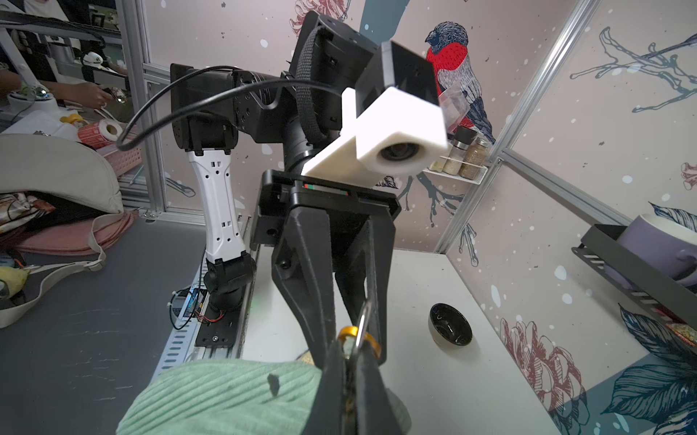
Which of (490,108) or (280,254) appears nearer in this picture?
(280,254)

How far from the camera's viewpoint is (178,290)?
558mm

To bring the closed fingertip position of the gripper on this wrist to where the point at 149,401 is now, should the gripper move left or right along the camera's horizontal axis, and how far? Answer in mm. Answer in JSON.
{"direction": "left", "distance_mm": 89}

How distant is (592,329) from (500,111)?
0.598 metres

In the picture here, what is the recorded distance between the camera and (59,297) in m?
0.481

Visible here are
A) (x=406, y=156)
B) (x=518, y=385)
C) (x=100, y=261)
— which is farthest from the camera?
(x=518, y=385)

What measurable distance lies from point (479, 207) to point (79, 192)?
117.3 cm

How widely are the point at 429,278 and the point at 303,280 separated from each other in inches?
30.47

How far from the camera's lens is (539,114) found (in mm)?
733

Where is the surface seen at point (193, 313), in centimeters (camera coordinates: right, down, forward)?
(-33.6, 19.7, 52.4)

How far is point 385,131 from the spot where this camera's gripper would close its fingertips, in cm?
8.6

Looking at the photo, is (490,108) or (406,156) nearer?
(406,156)

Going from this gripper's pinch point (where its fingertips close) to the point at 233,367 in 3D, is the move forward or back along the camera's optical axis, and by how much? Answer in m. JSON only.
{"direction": "forward", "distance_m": 0.018}

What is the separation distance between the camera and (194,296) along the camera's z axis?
1.808ft

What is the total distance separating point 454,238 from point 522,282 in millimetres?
301

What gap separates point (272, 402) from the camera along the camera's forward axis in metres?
0.103

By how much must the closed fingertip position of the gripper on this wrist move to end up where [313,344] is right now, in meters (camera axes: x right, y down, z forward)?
(-0.021, 0.017, 0.041)

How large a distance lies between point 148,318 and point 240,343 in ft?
0.619

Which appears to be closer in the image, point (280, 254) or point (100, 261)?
point (280, 254)

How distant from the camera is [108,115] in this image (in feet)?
2.706

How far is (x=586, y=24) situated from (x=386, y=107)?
0.917 m

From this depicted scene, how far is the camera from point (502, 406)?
568 millimetres

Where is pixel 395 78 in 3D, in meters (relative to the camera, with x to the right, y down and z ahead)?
(0.019, -0.052, 0.099)

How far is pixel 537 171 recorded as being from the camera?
712mm

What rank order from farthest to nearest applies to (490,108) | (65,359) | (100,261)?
(490,108), (100,261), (65,359)

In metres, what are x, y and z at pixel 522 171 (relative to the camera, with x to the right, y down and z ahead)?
(0.534, -0.126, 0.754)

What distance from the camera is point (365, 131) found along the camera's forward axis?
0.378 feet
